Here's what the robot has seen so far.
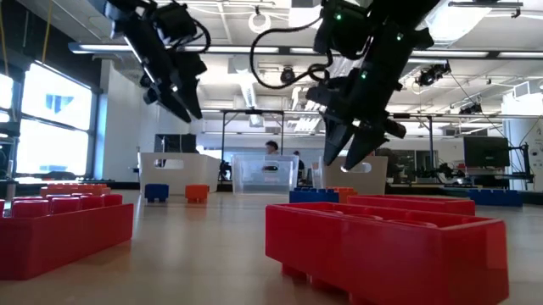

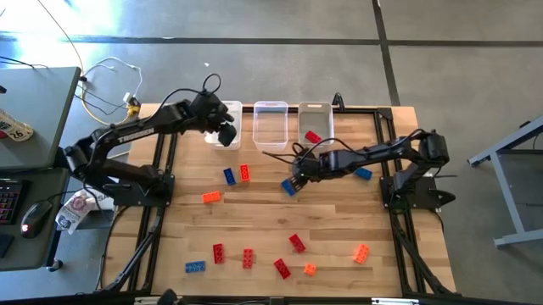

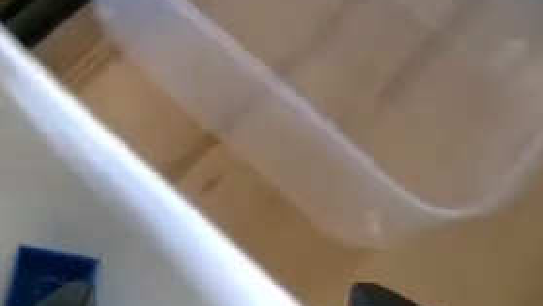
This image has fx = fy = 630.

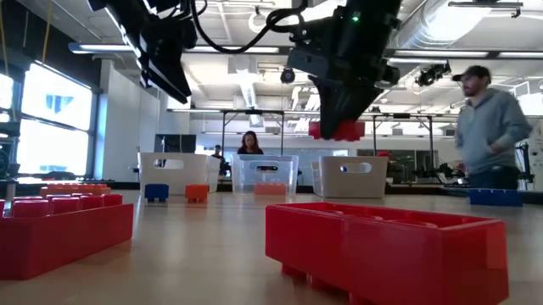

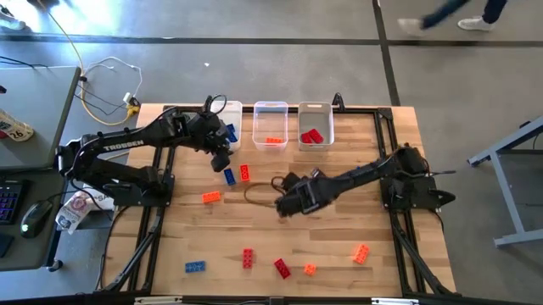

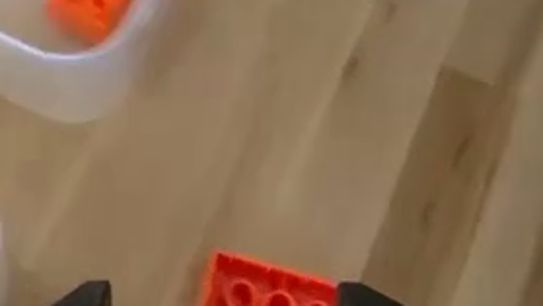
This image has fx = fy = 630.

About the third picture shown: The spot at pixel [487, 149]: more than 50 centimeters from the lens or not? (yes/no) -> No.
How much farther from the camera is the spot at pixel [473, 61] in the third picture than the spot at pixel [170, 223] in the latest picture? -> 4.8 centimeters.
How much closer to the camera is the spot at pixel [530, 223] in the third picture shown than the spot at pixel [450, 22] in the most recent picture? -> 4.9 centimeters.
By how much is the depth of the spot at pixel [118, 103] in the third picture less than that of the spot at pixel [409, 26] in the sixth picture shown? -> 6.0 centimeters.
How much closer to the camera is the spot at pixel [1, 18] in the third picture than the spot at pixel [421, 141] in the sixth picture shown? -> 4.7 centimeters.
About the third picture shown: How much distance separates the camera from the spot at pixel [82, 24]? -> Approximately 29.8 centimeters.
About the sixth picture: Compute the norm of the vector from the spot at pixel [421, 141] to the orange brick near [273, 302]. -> Approximately 11.5 centimeters.
